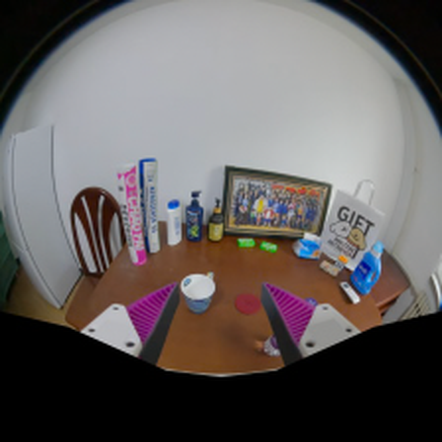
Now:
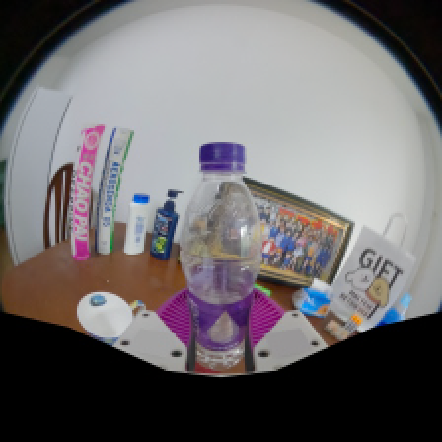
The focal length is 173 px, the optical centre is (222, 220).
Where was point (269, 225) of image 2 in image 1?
[266, 198]
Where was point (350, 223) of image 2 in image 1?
[328, 186]
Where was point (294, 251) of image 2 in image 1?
[288, 213]
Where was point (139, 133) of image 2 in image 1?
[145, 147]
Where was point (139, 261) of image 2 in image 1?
[180, 247]
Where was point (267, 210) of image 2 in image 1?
[263, 188]
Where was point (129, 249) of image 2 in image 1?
[172, 242]
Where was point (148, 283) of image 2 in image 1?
[197, 260]
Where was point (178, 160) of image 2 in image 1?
[187, 163]
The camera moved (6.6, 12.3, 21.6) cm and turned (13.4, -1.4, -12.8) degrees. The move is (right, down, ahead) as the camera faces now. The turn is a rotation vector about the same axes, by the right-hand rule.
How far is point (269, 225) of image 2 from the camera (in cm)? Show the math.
Same point in image 1: (266, 198)
Lens distortion: small
Without the rotation = (266, 198) rotated by (-13.4, 1.4, 12.8) degrees = (270, 249)
Disparity in y = 249 - 225 = 24 px
Pixels from centre = 249 - 220 = 29 px
Depth = (focal length * move down - pixels from centre * move ahead) / disparity = (173 * 12.3 - 29 * 21.6) / 24 = (2127.9 - 626.4) / 24 = 1501.5 / 24 = 62.6 cm
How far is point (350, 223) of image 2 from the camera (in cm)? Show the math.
Same point in image 1: (328, 186)
Lens distortion: too large to triangulate
Depth ≈ 58.6 cm
